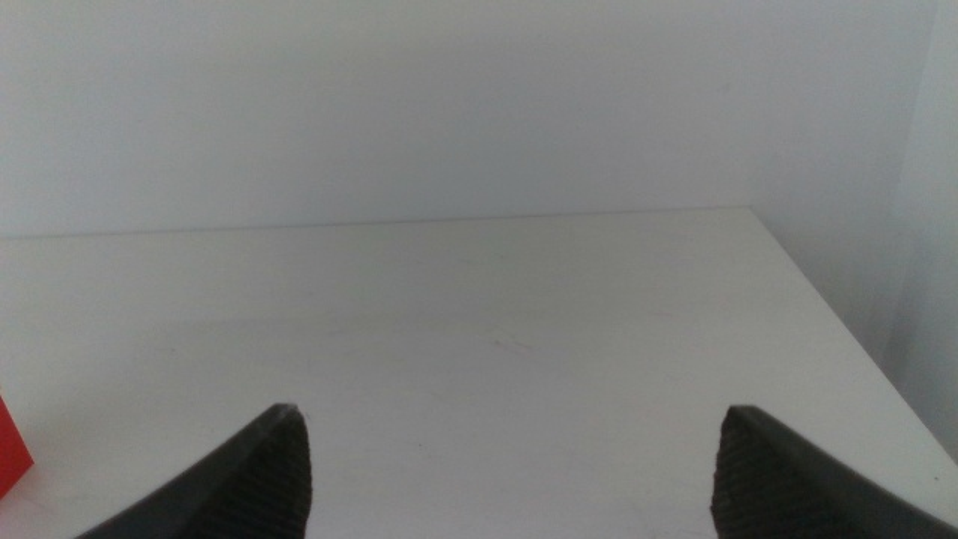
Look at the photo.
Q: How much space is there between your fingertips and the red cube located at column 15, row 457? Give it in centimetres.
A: 35.8
